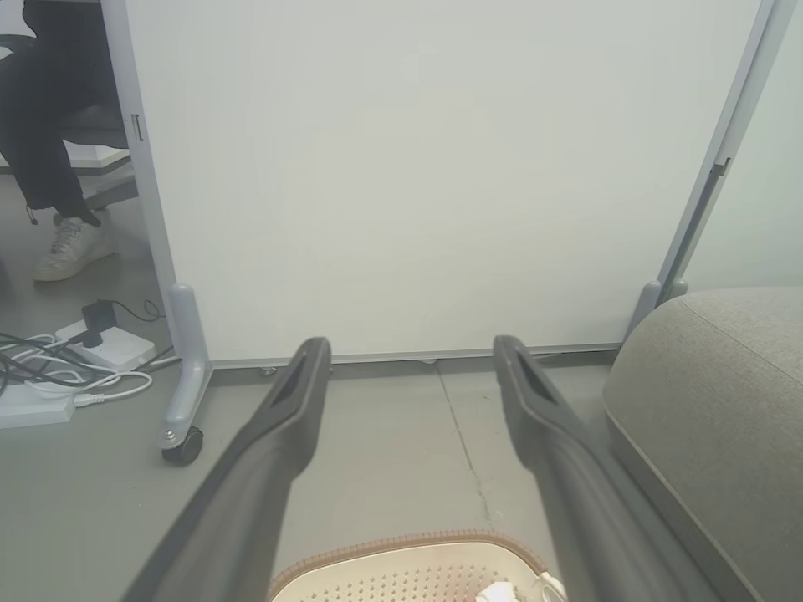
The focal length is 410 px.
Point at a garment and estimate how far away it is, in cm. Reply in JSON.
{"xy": [53, 78], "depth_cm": 93.7}
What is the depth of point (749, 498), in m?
0.43
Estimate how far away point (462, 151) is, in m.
0.66
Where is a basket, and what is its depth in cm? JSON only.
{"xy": [432, 567], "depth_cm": 43.6}
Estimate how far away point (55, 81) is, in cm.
94.2
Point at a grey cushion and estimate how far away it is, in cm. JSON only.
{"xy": [777, 419], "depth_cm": 41.8}
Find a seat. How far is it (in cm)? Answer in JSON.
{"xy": [94, 128], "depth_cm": 102.7}
